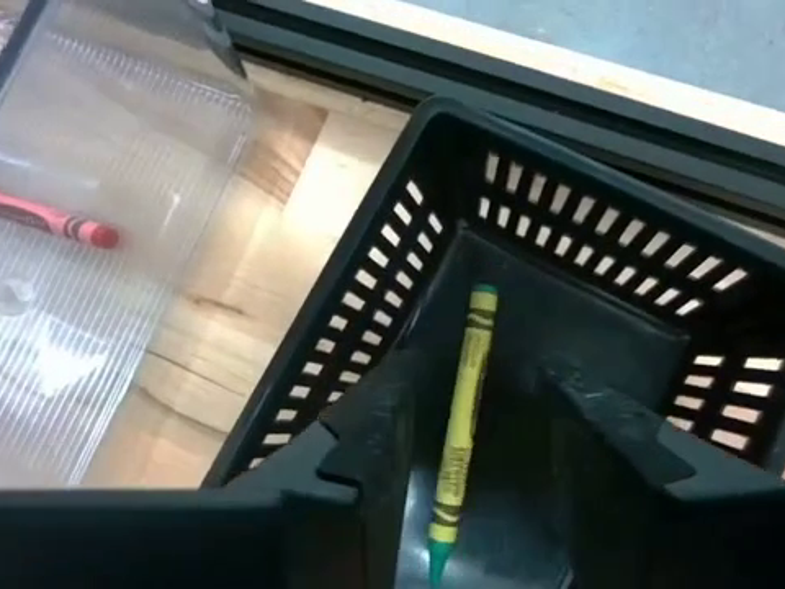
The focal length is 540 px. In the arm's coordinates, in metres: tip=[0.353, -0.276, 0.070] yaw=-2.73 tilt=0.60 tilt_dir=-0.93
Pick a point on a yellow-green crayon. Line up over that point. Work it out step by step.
Yellow-green crayon: pixel (462, 429)
Going straight down, the gripper lands at: (497, 395)
Error right in the picture ≈ -0.010 m
Error up in the picture ≈ -0.011 m
Picture right, in the arm's axes = (cos(yaw), sin(yaw)) = (cos(-2.73), sin(-2.73)) = (-0.916, -0.400)
Picture up, in the arm's axes = (-sin(yaw), cos(yaw)) = (0.400, -0.916)
Move = error right × picture right + error up × picture up = -0.010 × (-0.916, -0.400) + (-0.011) × (0.400, -0.916) = (0.005, 0.014) m
Target = tip + move = (0.353, -0.276) + (0.005, 0.014) = (0.358, -0.262) m
Distance to move = √(0.005² + 0.014²) = 0.015 m
Lined up before the move (within 0.02 m)? 0.015 < 0.02, so yes
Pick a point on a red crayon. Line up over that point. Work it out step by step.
Red crayon: pixel (17, 210)
Going straight down, the gripper lands at: (497, 395)
Error right in the picture ≈ -0.183 m
Error up in the picture ≈ 0.071 m
Picture right, in the arm's axes = (cos(yaw), sin(yaw)) = (cos(-2.73), sin(-2.73)) = (-0.916, -0.400)
Picture up, in the arm's axes = (-sin(yaw), cos(yaw)) = (0.400, -0.916)
Move = error right × picture right + error up × picture up = -0.183 × (-0.916, -0.400) + 0.071 × (0.400, -0.916) = (0.196, 0.008) m
Target = tip + move = (0.353, -0.276) + (0.196, 0.008) = (0.549, -0.268) m
Distance to move = √(0.196² + 0.008²) = 0.196 m
Lined up before the move (within 0.02 m)? 0.196 ≥ 0.02, so no
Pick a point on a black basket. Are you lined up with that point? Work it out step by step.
Black basket: pixel (568, 278)
Going straight down, the gripper lands at: (497, 395)
Error right in the picture ≈ 0.025 m
Error up in the picture ≈ 0.037 m
Picture right, in the arm's axes = (cos(yaw), sin(yaw)) = (cos(-2.73), sin(-2.73)) = (-0.916, -0.400)
Picture up, in the arm's axes = (-sin(yaw), cos(yaw)) = (0.400, -0.916)
Move = error right × picture right + error up × picture up = 0.025 × (-0.916, -0.400) + 0.037 × (0.400, -0.916) = (-0.008, -0.044) m
Target = tip + move = (0.353, -0.276) + (-0.008, -0.044) = (0.345, -0.320) m
Distance to move = √((-0.008)² + (-0.044)²) = 0.045 m
Lined up (within 0.02 m)? 0.045 ≥ 0.02, so no
